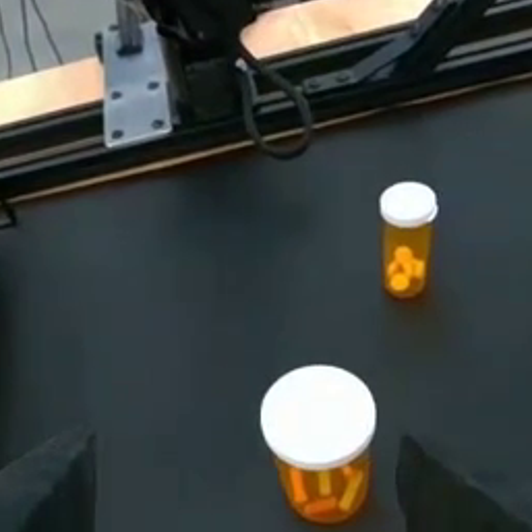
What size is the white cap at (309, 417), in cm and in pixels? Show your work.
Actual span ≈ 4.4 cm
Endpoints: (261, 417), (375, 417)
Span in pixels = 375 - 261 = 114 px
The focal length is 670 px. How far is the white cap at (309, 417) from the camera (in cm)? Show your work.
Depth = focal length * actual span / span in pixels = 670 * 4.4 / 114 = 25.9 cm
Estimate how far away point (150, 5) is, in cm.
42.0
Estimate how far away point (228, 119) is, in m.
0.473
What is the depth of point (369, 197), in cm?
42.2
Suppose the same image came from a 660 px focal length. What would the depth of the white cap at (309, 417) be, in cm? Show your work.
Depth = focal length * actual span / span in pixels = 660 * 4.4 / 114 = 25.5 cm
